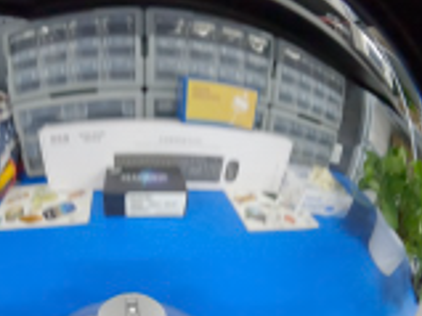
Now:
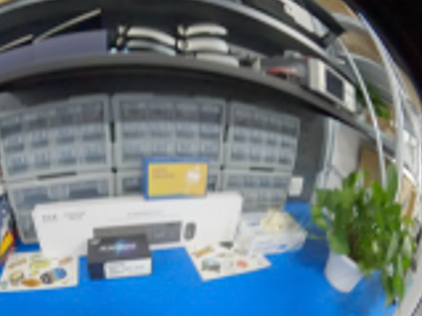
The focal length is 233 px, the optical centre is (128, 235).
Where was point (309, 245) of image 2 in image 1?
[353, 215]
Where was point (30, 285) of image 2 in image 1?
[29, 221]
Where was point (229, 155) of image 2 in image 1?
[277, 94]
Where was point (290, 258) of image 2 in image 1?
[336, 224]
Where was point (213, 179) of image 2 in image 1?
[259, 117]
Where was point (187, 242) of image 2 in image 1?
[227, 185]
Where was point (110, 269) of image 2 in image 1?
[132, 203]
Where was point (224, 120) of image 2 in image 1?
[272, 55]
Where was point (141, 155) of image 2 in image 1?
[178, 74]
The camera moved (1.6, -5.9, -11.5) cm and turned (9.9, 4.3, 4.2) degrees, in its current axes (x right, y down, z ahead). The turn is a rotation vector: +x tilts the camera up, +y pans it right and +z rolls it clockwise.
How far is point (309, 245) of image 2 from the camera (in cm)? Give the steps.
Same point in image 1: (353, 215)
Lens distortion: too large to triangulate
Estimated depth ≈ 58.2 cm
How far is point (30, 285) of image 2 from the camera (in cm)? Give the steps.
Same point in image 1: (29, 221)
Lens distortion: too large to triangulate
Estimated depth ≈ 50.5 cm
